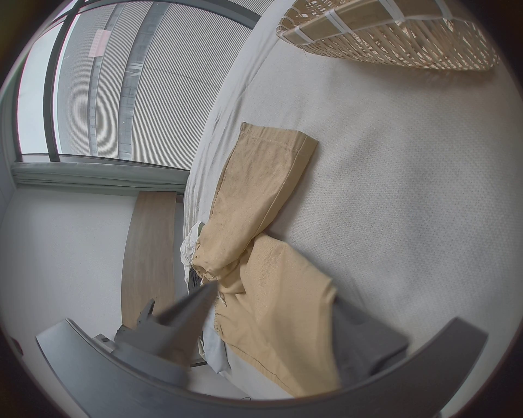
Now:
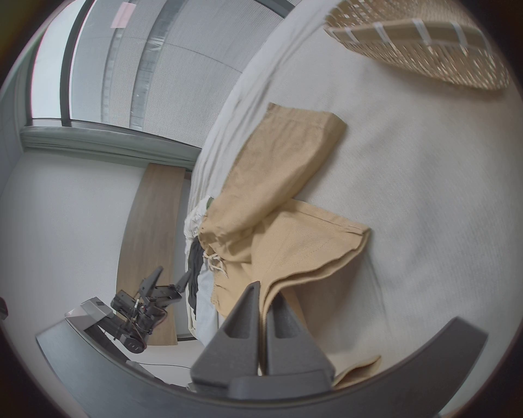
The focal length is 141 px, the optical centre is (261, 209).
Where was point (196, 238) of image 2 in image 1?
[193, 265]
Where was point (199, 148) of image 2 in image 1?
[188, 171]
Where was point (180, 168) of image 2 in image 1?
[171, 193]
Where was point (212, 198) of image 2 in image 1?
[202, 224]
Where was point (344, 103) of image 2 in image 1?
[313, 115]
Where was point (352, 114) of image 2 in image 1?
[323, 127]
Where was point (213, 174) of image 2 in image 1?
[201, 198]
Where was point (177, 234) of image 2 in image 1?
[176, 261]
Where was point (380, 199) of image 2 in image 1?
[364, 227]
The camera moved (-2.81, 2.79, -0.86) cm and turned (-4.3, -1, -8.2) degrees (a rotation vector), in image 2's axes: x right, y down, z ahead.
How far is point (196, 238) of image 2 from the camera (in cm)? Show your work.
Same point in image 1: (193, 265)
Lens distortion: too large to triangulate
Depth: about 54.7 cm
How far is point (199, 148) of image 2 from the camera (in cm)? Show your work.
Same point in image 1: (188, 171)
Lens distortion: too large to triangulate
Depth: about 121.3 cm
